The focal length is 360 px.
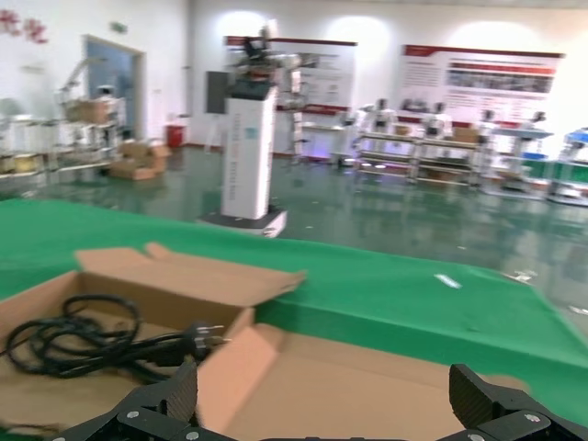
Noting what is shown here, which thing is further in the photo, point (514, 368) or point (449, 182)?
point (449, 182)

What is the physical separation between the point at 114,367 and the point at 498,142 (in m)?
6.272

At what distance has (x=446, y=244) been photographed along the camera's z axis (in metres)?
3.255

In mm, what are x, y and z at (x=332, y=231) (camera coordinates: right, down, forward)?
(336, 78, 3360)

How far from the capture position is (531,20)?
5.361 metres

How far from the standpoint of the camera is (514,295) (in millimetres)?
624

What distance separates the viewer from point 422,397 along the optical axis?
0.380 meters

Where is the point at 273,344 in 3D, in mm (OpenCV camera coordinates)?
(-28, 149, 439)

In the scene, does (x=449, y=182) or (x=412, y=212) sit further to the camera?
(x=449, y=182)

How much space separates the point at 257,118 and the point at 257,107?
7.2cm

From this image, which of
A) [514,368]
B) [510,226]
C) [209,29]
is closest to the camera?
[514,368]

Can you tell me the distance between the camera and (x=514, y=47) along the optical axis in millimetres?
5463

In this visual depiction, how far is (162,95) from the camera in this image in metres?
6.385

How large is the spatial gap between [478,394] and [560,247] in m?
4.126

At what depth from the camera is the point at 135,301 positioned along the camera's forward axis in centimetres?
47.0

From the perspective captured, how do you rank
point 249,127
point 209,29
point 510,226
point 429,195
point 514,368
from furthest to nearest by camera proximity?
point 209,29
point 429,195
point 510,226
point 249,127
point 514,368

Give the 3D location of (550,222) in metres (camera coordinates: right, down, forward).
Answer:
(3.010, 0.001, 4.207)

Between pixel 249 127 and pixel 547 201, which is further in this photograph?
pixel 547 201

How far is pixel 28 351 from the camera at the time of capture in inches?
15.29

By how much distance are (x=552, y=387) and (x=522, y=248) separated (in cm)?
340.7

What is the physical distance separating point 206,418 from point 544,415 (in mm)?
250

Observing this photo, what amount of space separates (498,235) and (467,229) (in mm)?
294

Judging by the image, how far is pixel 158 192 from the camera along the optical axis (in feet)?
13.752
